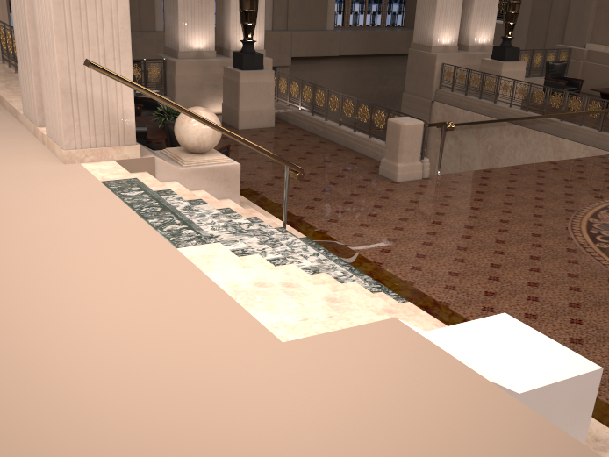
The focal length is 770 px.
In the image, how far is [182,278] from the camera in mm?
4971

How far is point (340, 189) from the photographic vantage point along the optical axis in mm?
10492

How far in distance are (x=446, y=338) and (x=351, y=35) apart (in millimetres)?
20022

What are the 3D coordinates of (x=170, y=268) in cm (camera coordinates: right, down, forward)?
(-88, 27, 512)

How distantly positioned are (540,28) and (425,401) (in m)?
19.0

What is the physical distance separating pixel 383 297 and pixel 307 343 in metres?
2.35

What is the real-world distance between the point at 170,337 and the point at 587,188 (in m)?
8.52

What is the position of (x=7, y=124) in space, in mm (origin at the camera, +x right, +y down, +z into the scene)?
(-3304, -1137, 8817)

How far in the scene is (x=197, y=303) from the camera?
4618 millimetres

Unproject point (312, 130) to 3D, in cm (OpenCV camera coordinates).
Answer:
(14, -168, 1368)

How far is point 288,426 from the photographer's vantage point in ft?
11.2

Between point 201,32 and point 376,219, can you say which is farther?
point 201,32

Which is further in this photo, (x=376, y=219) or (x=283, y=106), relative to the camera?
(x=283, y=106)

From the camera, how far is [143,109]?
1316cm

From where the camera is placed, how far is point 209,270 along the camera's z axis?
16.8 feet

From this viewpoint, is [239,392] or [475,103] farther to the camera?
[475,103]

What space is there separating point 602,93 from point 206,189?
11900 millimetres

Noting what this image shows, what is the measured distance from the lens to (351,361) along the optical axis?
4.03m

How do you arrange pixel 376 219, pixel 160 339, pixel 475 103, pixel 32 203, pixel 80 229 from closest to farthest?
pixel 160 339, pixel 80 229, pixel 32 203, pixel 376 219, pixel 475 103

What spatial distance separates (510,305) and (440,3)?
11.2 metres

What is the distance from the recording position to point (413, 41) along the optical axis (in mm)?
17747

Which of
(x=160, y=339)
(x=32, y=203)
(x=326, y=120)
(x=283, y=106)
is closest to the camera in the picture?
(x=160, y=339)

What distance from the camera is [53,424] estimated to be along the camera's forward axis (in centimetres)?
336
